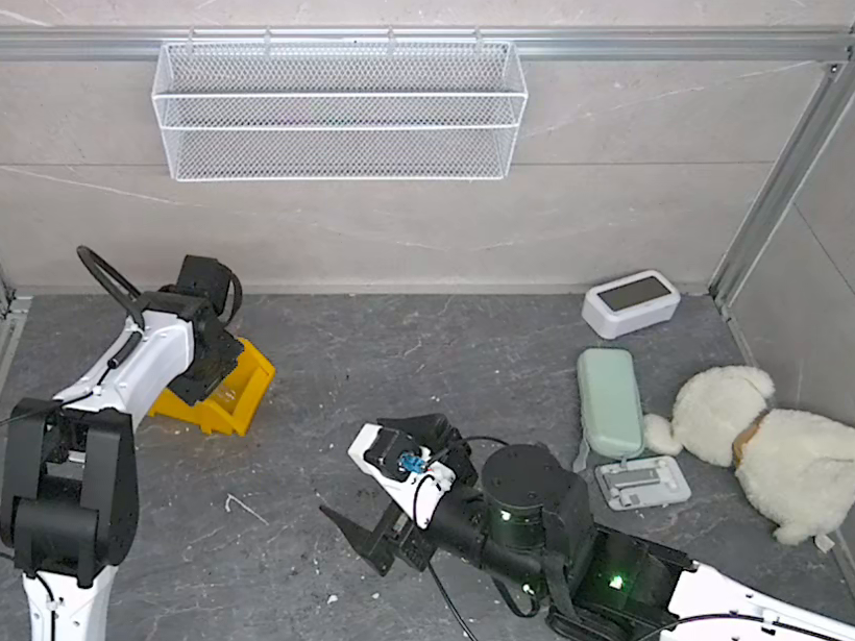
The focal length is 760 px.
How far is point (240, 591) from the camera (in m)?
0.914
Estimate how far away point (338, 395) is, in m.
1.107
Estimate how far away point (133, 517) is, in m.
0.632
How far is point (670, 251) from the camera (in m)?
1.226
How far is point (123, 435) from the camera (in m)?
0.587
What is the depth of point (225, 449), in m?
1.040
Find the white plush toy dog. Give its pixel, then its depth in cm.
(803, 471), 91.9 cm
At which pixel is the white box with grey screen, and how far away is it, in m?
(626, 303), 1.162 m
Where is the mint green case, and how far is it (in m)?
(611, 397), 1.062 m
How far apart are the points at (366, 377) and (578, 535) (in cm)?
60.8
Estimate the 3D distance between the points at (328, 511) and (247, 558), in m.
0.313
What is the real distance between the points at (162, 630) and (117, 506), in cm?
36.3
